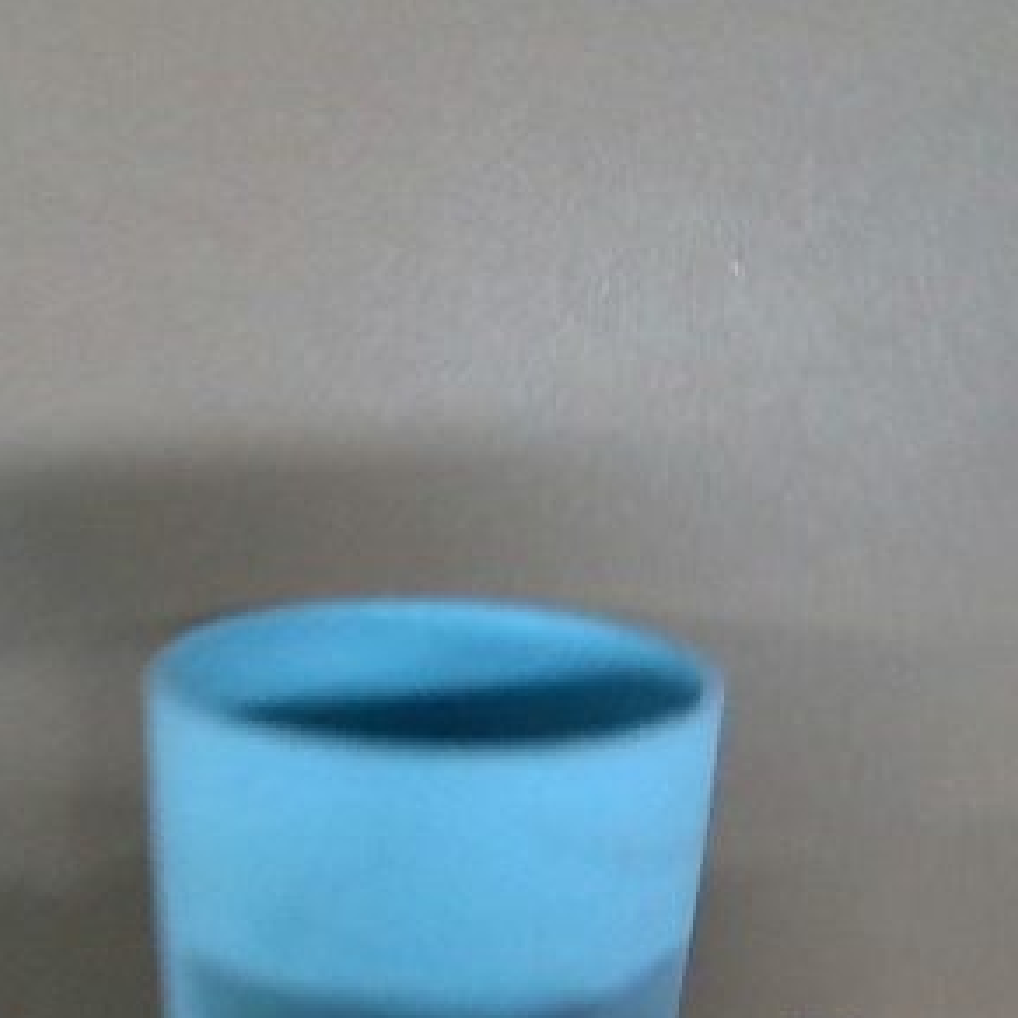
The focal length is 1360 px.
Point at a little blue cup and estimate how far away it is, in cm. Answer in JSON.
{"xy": [428, 802], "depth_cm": 15.2}
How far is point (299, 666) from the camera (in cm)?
20.4
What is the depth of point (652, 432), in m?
0.21
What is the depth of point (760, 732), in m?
0.22
